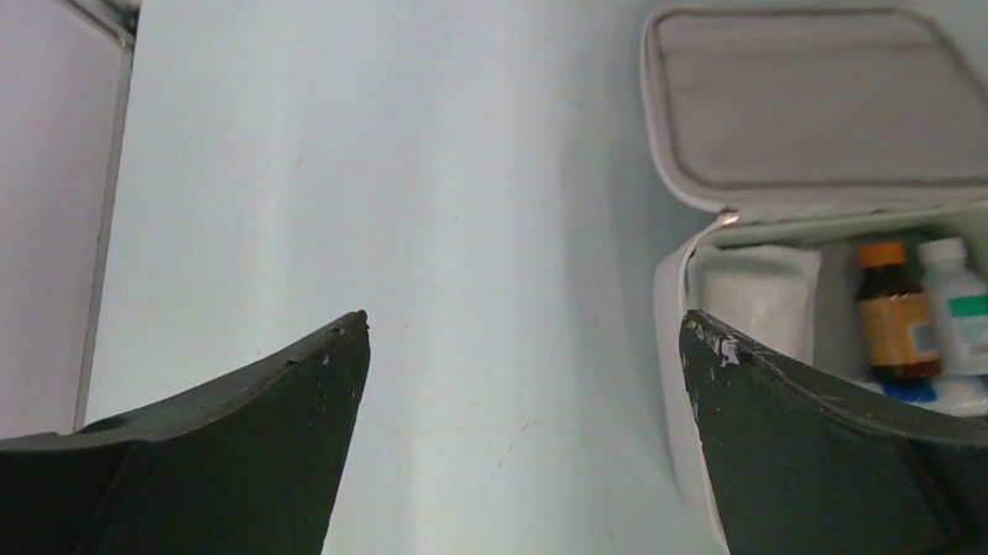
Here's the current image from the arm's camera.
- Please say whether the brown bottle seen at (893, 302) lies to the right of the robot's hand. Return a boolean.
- True
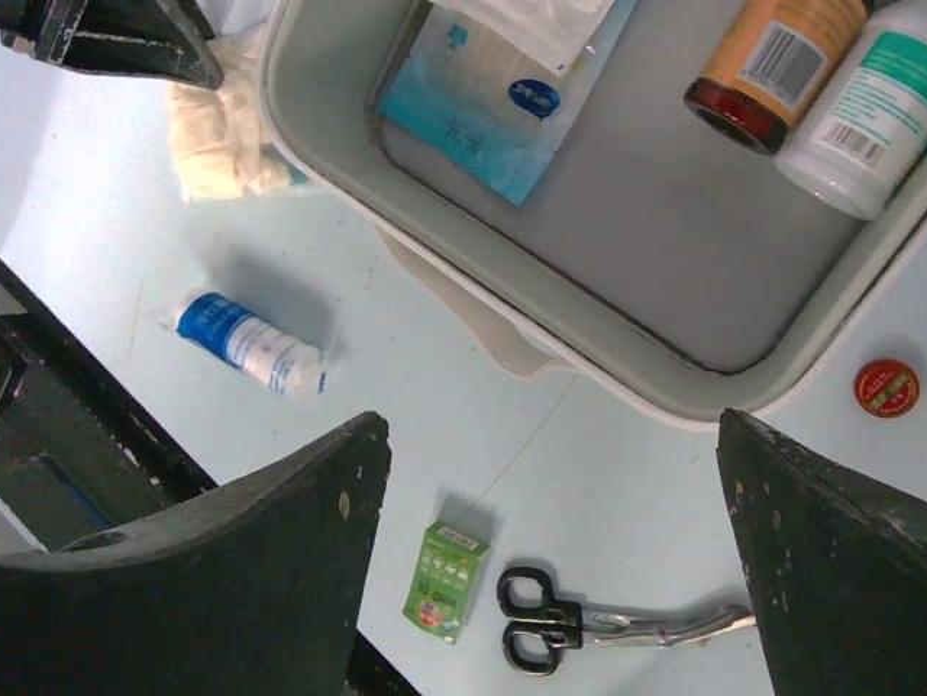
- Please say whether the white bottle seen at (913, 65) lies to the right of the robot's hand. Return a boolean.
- True
